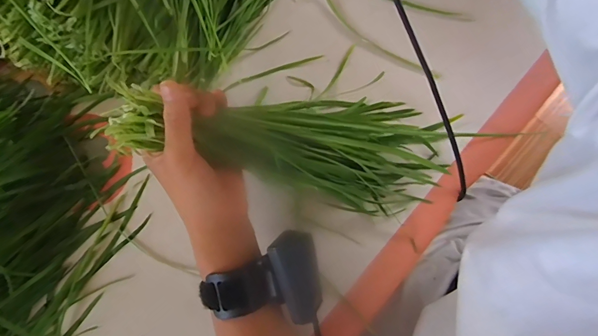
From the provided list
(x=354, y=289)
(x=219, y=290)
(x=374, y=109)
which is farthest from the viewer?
(x=374, y=109)

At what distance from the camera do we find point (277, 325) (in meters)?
0.30

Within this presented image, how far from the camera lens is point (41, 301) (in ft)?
1.12

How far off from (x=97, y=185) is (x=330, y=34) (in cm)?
28.5

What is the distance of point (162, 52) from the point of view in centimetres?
35.5

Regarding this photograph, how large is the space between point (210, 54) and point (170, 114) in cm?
12.6

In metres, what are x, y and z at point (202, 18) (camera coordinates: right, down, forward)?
(-0.094, -0.146, 0.369)

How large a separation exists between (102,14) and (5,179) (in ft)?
0.56

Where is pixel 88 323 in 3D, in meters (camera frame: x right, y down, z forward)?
(-0.191, 0.141, 0.334)

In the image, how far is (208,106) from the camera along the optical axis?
29.1 centimetres

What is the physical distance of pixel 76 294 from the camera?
33.8 cm

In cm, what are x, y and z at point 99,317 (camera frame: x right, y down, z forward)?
(-18.2, 13.7, 33.8)

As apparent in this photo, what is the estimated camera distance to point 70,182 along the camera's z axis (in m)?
0.36

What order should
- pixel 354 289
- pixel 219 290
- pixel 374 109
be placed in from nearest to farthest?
pixel 219 290
pixel 354 289
pixel 374 109

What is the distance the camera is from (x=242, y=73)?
0.39 metres

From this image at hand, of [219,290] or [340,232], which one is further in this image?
[340,232]

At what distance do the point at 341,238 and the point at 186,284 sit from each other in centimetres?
15.3

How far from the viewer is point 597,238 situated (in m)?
0.19

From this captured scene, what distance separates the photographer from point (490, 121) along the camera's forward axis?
38.6 cm

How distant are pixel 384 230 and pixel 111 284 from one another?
0.26 metres

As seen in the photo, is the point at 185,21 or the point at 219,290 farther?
the point at 185,21

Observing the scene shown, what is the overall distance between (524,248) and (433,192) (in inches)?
5.33

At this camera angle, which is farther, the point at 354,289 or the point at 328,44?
the point at 328,44
